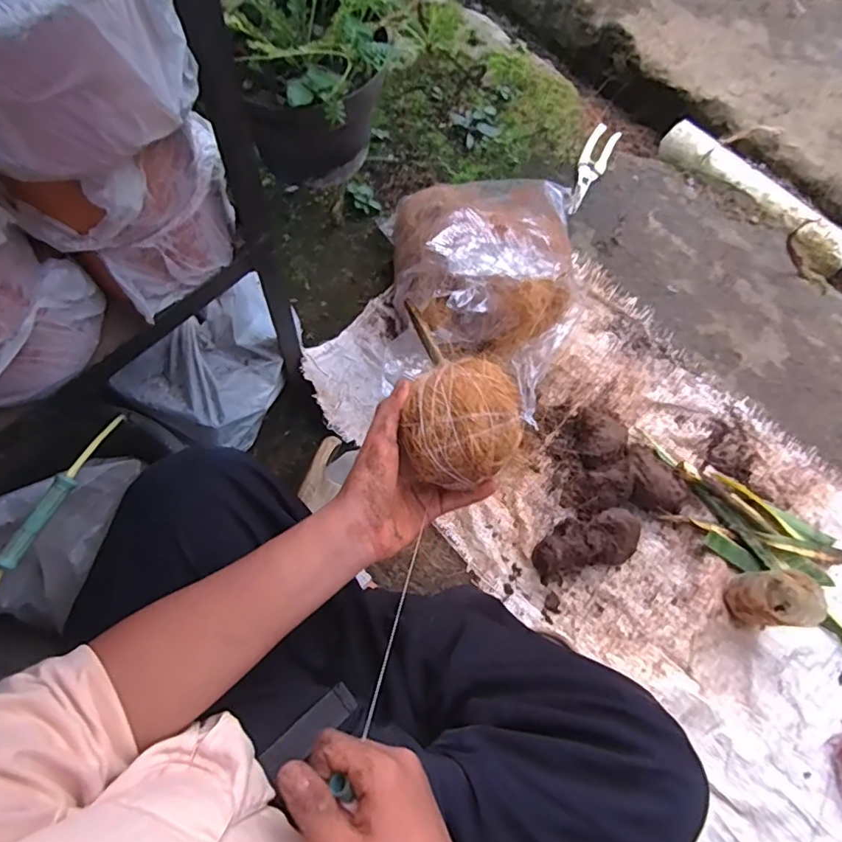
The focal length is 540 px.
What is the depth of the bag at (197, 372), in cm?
71.3
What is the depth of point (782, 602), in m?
0.654
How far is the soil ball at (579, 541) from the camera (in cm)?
72.5
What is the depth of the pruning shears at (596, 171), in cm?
93.9
